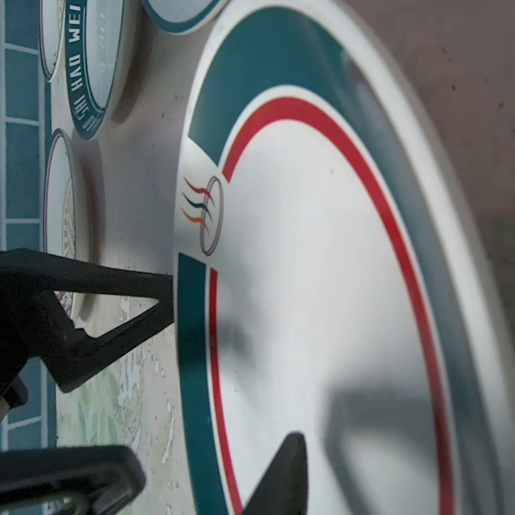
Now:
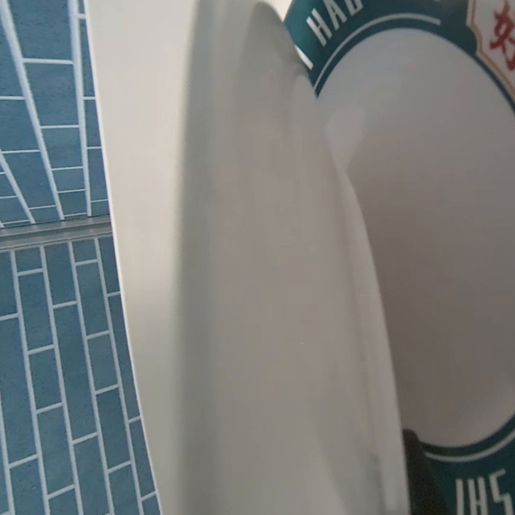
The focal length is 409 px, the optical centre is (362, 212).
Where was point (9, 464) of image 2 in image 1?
out of view
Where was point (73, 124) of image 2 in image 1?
out of view
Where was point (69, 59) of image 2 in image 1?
out of view
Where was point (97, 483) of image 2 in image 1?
out of view
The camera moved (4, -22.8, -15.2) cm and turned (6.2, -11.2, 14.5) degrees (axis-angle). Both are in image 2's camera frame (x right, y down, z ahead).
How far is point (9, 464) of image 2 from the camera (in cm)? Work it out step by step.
Match in image 1: out of view, so can't triangulate
Estimated depth ≈ 64.6 cm
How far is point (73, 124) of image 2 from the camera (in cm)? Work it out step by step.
Match in image 1: out of view, so can't triangulate
Estimated depth ≈ 45.5 cm
